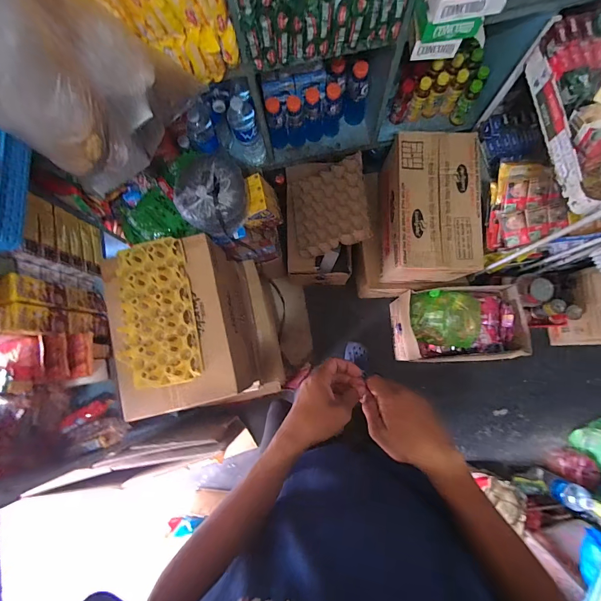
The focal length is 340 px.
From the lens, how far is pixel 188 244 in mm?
691

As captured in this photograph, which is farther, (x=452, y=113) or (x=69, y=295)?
(x=452, y=113)

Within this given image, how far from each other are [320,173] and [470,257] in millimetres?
563

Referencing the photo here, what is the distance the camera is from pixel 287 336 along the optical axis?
1395mm

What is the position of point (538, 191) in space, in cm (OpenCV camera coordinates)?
(63.1, -28.8, 89.6)

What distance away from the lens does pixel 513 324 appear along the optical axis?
1067 millimetres

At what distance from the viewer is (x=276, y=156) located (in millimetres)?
1115

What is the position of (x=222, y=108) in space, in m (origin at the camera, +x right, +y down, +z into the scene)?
(-0.201, -0.496, 0.870)

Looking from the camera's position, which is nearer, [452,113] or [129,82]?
[129,82]

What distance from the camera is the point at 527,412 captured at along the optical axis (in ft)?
4.347

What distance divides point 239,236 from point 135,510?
2.487 feet

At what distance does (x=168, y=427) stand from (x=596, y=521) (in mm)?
1386

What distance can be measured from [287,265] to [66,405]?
776 millimetres

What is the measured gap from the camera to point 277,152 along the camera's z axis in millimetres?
1112

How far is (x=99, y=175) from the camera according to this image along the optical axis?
60.5cm

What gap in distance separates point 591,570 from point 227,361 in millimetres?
996

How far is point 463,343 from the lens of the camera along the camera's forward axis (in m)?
1.109

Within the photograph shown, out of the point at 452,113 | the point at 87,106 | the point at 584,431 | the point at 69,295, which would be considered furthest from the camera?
the point at 584,431

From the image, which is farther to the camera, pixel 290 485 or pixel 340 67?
pixel 340 67

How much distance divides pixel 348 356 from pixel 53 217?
102.7 centimetres

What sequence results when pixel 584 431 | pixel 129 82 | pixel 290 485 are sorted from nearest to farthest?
pixel 290 485 < pixel 129 82 < pixel 584 431

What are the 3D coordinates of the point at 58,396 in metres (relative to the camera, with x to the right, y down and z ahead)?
(-0.519, 0.206, 0.724)

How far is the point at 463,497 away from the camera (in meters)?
0.376
